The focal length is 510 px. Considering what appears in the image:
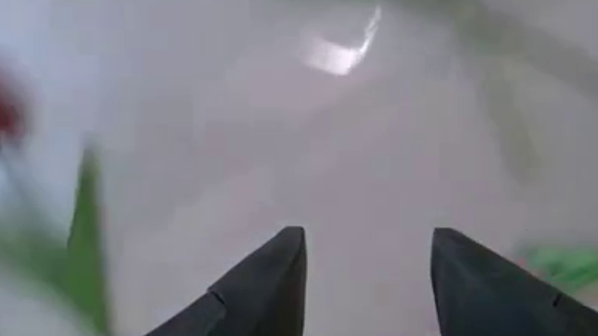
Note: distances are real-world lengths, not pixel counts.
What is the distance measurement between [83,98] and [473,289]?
0.253m

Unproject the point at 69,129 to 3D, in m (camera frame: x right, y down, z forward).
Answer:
(-0.123, -0.021, 0.281)

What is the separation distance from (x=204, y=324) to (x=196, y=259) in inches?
9.77

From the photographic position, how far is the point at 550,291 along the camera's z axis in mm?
74

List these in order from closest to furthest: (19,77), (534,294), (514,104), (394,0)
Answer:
(534,294) → (19,77) → (394,0) → (514,104)

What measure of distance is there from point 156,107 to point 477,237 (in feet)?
0.768

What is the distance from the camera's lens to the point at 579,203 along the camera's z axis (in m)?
0.379

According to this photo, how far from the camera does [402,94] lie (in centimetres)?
33.0

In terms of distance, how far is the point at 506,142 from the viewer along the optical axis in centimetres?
35.5

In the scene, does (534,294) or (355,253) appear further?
(355,253)

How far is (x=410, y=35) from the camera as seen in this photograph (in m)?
0.328

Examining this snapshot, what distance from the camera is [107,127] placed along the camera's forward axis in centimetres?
28.6

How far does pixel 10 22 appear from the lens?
0.269 metres

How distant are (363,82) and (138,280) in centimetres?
18.0

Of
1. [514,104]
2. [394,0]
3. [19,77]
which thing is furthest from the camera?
[514,104]

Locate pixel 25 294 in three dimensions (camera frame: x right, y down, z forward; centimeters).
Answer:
(-14.7, 6.8, 28.2)

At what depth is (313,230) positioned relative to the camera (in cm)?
32.3

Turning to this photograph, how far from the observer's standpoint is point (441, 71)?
1.103 ft

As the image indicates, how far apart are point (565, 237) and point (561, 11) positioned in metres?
0.170

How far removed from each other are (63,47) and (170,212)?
0.346ft

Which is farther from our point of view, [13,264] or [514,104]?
[514,104]

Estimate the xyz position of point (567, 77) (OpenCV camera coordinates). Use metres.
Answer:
(0.200, -0.067, 0.365)
